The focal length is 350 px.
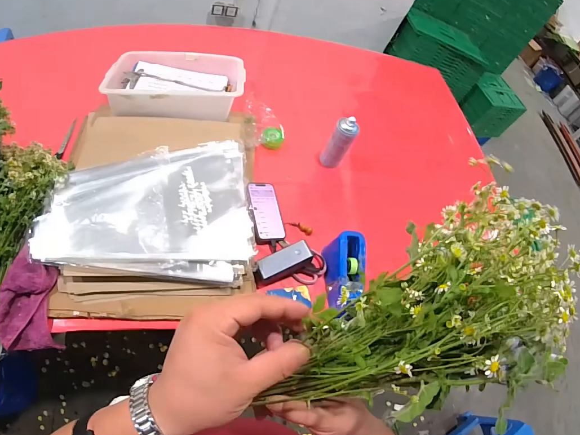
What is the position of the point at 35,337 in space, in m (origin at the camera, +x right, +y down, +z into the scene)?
(-0.584, 0.246, 0.596)

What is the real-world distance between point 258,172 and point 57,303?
0.665 meters

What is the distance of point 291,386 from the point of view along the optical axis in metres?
0.277

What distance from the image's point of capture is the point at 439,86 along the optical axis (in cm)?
156.8

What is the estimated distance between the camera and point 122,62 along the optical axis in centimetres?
89.5

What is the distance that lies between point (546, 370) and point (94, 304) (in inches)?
30.60

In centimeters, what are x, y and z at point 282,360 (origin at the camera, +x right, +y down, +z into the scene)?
(-0.6, 10.0, 23.1)

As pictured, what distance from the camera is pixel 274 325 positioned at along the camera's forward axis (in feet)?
0.920

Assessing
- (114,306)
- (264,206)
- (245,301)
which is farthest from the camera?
(264,206)

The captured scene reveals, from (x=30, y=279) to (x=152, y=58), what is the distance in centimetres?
75.6

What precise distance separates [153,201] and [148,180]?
0.049 m

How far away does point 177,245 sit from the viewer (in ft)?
2.339

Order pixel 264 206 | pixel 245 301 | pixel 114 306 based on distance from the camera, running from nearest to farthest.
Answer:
1. pixel 245 301
2. pixel 114 306
3. pixel 264 206

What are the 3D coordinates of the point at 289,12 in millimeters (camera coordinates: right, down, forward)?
(-16, -1398, 2060)

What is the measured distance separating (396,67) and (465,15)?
5.199ft

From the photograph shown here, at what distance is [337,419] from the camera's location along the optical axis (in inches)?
11.08

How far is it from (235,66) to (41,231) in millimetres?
763

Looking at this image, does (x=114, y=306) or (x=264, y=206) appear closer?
(x=114, y=306)

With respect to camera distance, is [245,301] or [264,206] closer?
[245,301]

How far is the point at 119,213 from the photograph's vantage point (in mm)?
678

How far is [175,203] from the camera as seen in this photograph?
74.0 cm

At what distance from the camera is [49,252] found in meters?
0.627
